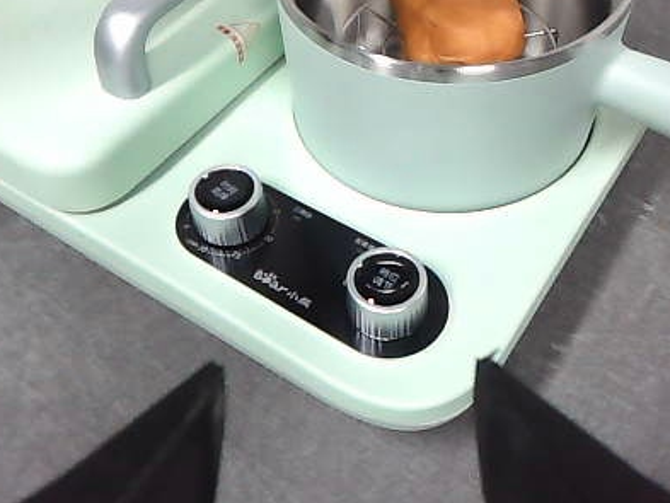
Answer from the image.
dist the potato at (x=454, y=0) to the point at (x=208, y=207)?
A: 7.5cm
B: 13.8cm
C: 46.5cm
D: 25.3cm
B
The potato at (x=454, y=0) — depth?
A: 46.5cm
B: 14.9cm
C: 31.8cm
D: 21.8cm
C
Estimate depth: the point at (x=357, y=379).
A: 6.3cm
B: 2.9cm
C: 30.6cm
D: 13.9cm
C
i need the depth for the point at (x=319, y=127)
A: 35.2cm
B: 4.8cm
C: 9.4cm
D: 18.1cm
A
what's the real distance the point at (x=357, y=379) to the point at (x=43, y=469)
A: 15.0cm
B: 29.0cm
A
Which is nearer in depth, the point at (x=392, y=408) or the point at (x=43, y=469)?
A: the point at (x=43, y=469)
B: the point at (x=392, y=408)
B
Checking: how far is the point at (x=241, y=244) from my camera right now?
A: 34.6cm
B: 59.6cm
A
